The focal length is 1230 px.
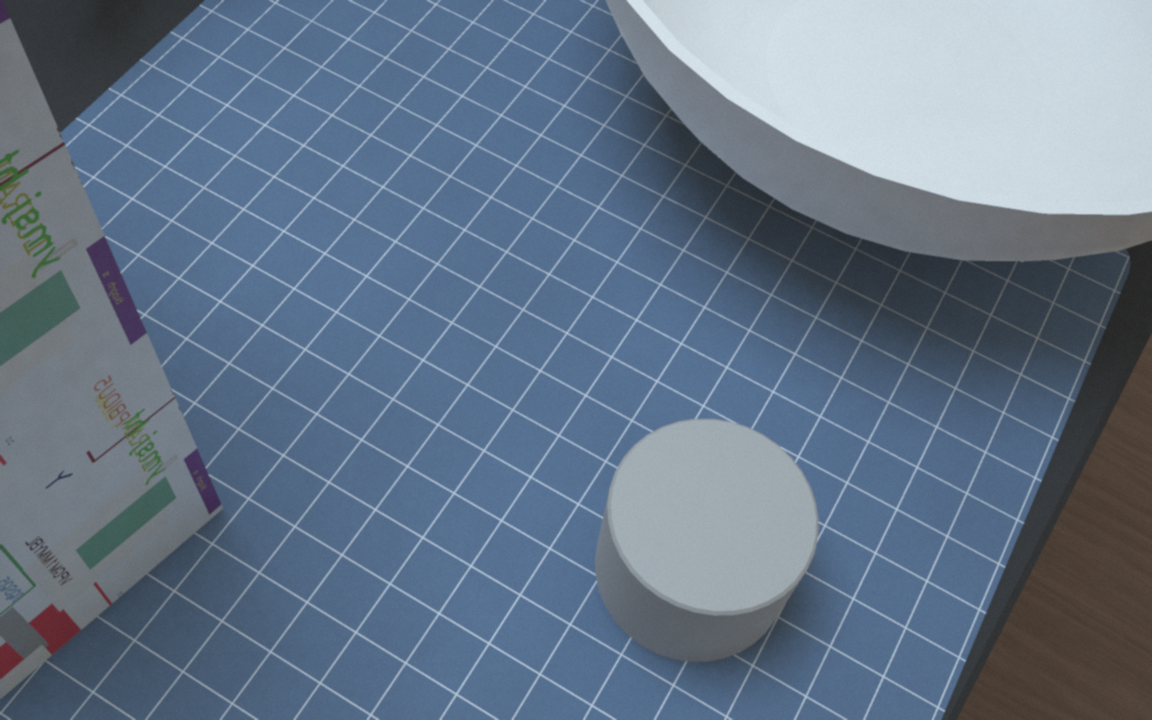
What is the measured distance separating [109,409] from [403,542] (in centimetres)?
7.7

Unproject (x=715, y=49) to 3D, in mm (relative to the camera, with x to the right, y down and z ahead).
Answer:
(38, -84, 334)

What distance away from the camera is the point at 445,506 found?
269 mm

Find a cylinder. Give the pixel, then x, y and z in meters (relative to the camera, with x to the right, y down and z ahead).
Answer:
[704, 538], at (0.025, 0.034, 0.237)

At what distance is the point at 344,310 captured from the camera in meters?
0.29

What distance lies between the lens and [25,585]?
223mm

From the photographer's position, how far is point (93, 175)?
0.31 metres

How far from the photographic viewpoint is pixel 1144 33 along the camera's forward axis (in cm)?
33.7

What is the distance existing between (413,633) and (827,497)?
3.79 inches

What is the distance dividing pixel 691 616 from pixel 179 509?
105 millimetres

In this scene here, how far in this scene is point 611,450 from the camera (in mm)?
279

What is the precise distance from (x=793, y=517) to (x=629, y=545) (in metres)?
0.03

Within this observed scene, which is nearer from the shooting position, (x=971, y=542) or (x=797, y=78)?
(x=971, y=542)

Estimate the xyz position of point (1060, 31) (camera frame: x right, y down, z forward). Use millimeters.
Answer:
(137, -93, 349)

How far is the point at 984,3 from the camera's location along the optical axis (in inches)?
14.01

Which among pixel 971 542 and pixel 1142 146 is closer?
pixel 971 542

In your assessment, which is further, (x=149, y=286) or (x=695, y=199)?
(x=695, y=199)

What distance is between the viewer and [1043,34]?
1.146 feet
